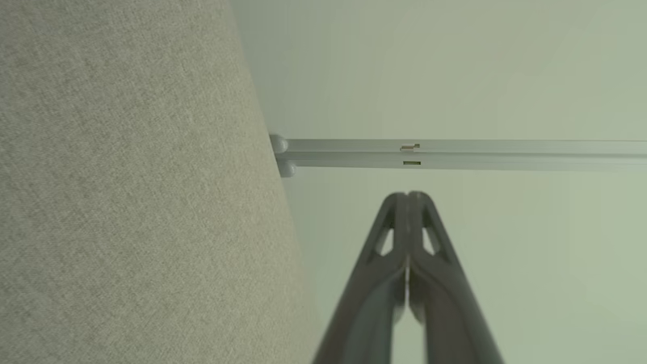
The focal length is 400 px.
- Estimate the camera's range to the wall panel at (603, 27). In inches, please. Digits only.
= 19.4
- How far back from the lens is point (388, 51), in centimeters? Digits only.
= 60.2
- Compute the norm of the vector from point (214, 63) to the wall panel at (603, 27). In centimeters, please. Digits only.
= 52.8
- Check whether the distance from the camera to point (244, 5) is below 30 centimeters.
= no
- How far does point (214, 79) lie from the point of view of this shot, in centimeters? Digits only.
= 30.3
